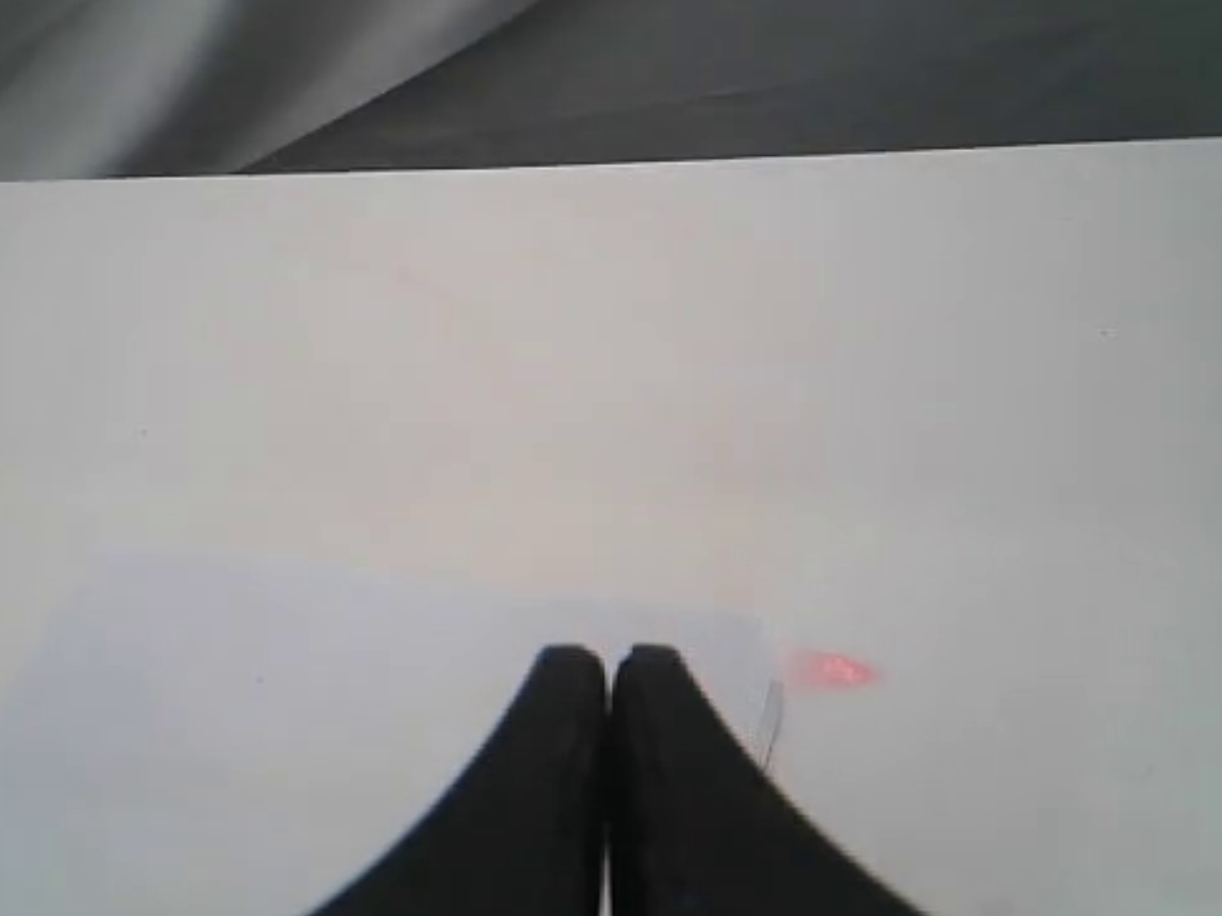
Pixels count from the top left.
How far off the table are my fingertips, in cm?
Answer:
I'd estimate 26.4 centimeters.
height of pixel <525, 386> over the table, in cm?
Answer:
Its height is 0.0 centimeters.
